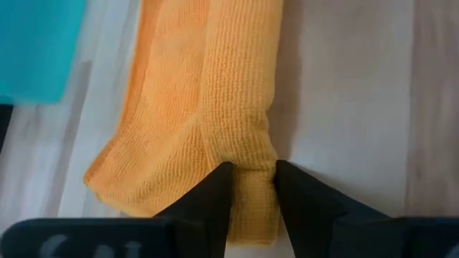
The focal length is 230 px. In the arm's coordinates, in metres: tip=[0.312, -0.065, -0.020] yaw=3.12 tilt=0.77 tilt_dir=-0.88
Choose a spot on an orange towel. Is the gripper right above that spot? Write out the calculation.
Orange towel: at (193, 125)
Spot straight below the gripper: (252, 172)
Offset right in the picture: about -0.027 m
Offset up in the picture: about 0.023 m
Picture right, in the arm's axes = (cos(yaw), sin(yaw)) = (cos(3.12), sin(3.12)) = (-1.000, 0.022)
Picture up, in the arm's axes = (-sin(yaw), cos(yaw)) = (-0.022, -1.000)
Move = offset right * picture right + offset up * picture up = -0.027 * (-1.000, 0.022) + 0.023 * (-0.022, -1.000) = (0.026, -0.024) m
Target = tip + move = (0.312, -0.065) + (0.026, -0.024) = (0.338, -0.089) m
Distance to move = sqrt(0.026^2 + (-0.024)^2) = 0.035 m
Lined up (within 0.02 m)? 0.035 >= 0.02, so no
